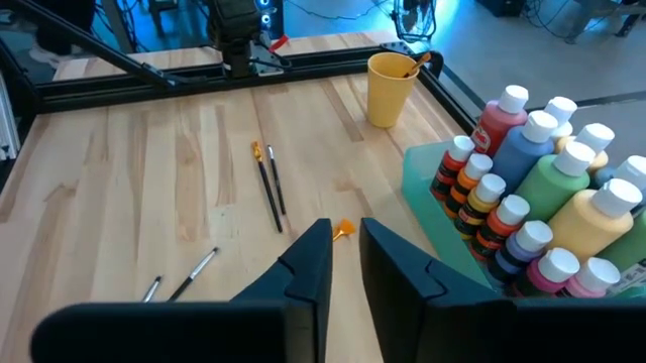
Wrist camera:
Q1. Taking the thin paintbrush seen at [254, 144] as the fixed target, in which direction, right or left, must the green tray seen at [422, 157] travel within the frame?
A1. left

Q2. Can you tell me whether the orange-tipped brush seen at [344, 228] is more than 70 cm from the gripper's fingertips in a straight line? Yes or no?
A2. no

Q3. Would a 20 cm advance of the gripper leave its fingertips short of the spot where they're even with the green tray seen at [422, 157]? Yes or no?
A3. yes

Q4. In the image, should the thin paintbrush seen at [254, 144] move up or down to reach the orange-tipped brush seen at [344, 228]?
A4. down

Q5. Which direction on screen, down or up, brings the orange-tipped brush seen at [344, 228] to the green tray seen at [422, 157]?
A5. up

